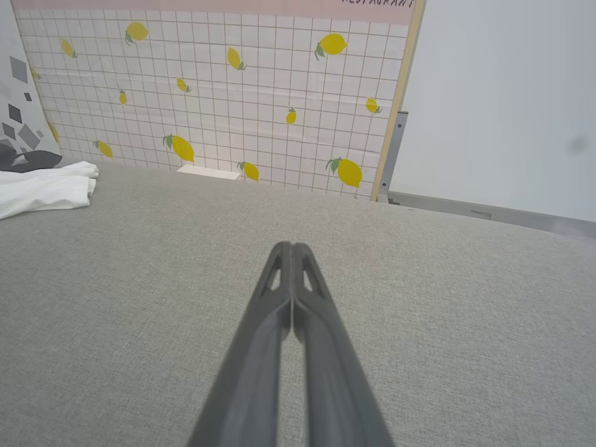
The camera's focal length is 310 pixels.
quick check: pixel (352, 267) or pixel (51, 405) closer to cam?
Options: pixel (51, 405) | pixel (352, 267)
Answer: pixel (51, 405)
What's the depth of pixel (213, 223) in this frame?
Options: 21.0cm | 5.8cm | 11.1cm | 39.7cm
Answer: 39.7cm
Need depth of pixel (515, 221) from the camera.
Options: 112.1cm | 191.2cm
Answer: 112.1cm
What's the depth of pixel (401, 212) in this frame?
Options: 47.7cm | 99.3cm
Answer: 47.7cm
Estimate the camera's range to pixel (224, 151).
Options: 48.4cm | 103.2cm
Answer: 103.2cm
